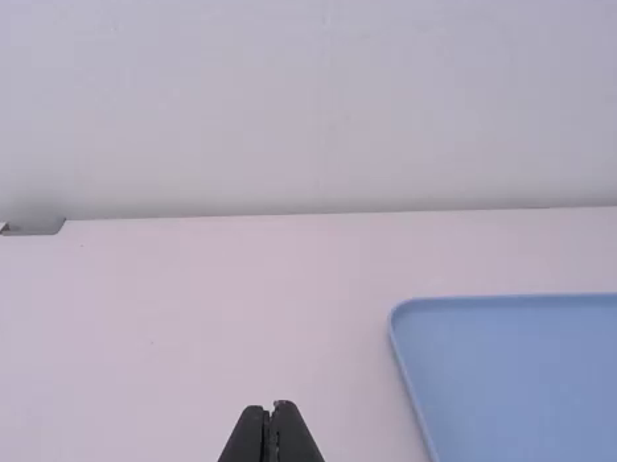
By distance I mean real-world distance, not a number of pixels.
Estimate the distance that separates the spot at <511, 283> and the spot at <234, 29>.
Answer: 349 millimetres.
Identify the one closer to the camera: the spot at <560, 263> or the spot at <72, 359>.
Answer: The spot at <72, 359>.
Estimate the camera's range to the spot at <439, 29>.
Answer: 519 millimetres.
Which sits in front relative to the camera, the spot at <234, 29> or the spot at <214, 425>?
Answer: The spot at <214, 425>.
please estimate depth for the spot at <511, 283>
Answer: 474 millimetres.
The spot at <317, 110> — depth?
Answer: 546 millimetres.
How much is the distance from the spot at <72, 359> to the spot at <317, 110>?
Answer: 339 millimetres.
